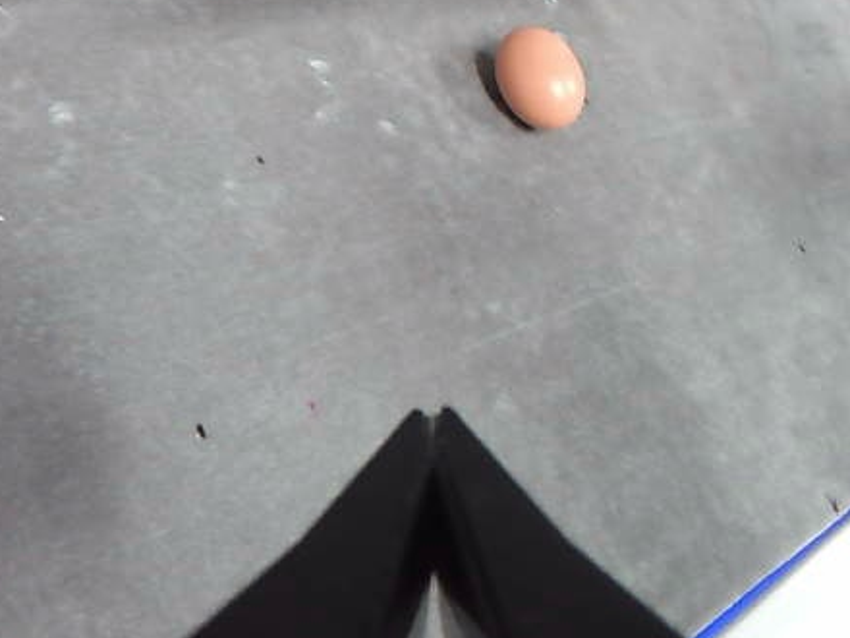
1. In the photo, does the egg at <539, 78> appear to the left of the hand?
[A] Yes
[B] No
[B]
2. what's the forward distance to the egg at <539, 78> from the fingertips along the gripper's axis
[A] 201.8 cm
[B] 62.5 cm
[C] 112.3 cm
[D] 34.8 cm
[D]
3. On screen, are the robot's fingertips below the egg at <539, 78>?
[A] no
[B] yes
[B]
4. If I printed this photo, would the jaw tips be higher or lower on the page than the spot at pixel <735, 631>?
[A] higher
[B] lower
[A]
